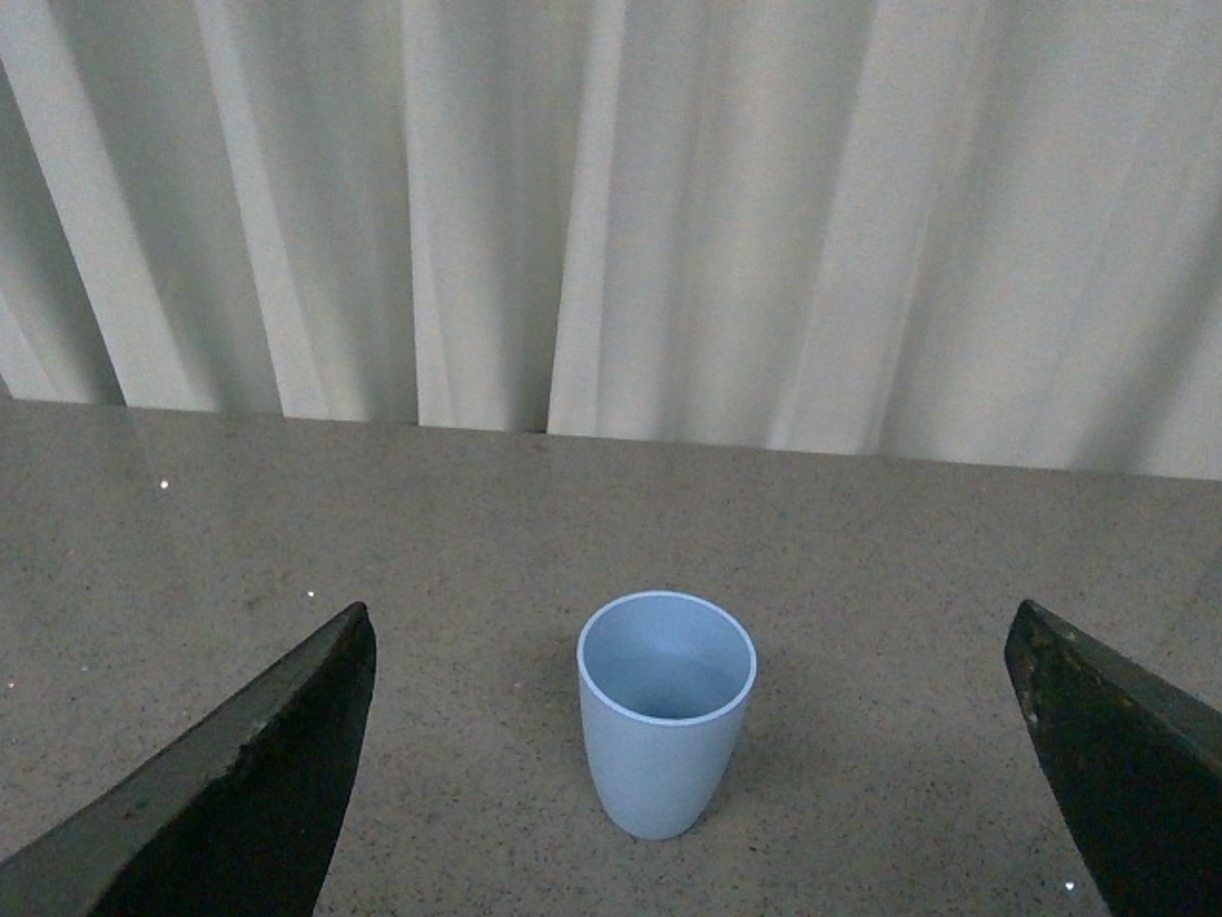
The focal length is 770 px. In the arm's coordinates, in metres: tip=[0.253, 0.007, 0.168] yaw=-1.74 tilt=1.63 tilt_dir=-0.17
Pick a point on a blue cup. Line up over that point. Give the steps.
Blue cup: pixel (663, 658)
Where the gripper would land: below the image
Error right in the image ≈ 0.024 m
Error up in the image ≈ 0.217 m
Image right, in the arm's axes = (cos(yaw), sin(yaw)) = (cos(-1.74), sin(-1.74)) = (-0.168, -0.986)
Image up, in the arm's axes = (-sin(yaw), cos(yaw)) = (0.986, -0.168)
Move = error right * image right + error up * image up = 0.024 * (-0.168, -0.986) + 0.217 * (0.986, -0.168) = (0.210, -0.060) m
Target = tip + move = (0.253, 0.007) + (0.210, -0.060) = (0.463, -0.053) m
Length of the move = sqrt(0.210^2 + (-0.060)^2) = 0.218 m
Lined up already (within 0.02 m)? 0.218 >= 0.02, so no
